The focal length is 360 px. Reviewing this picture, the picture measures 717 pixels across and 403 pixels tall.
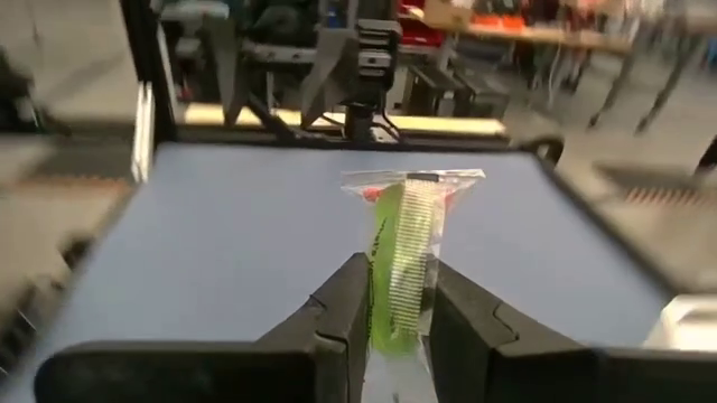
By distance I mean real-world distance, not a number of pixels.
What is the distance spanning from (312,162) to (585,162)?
2713 millimetres

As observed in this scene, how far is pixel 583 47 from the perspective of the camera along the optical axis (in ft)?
10.346

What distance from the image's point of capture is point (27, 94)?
60.9cm

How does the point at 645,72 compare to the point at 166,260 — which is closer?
the point at 166,260

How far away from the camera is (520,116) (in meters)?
3.344

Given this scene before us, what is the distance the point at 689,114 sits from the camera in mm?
3813

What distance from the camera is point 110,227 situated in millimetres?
463

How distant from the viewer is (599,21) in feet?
10.590

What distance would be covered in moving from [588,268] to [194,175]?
603mm

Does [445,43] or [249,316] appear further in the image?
[445,43]

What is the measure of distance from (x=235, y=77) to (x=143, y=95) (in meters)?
0.443

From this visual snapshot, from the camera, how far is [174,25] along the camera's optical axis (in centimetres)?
26.8

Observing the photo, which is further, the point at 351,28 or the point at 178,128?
the point at 178,128

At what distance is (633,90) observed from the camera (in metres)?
3.470

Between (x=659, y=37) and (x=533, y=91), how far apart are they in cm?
108.2

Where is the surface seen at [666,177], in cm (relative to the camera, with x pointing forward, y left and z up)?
(263.1, -222.7, 19.0)

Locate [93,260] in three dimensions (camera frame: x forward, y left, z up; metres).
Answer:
(0.419, 0.312, -0.066)

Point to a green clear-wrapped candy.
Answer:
(400,263)
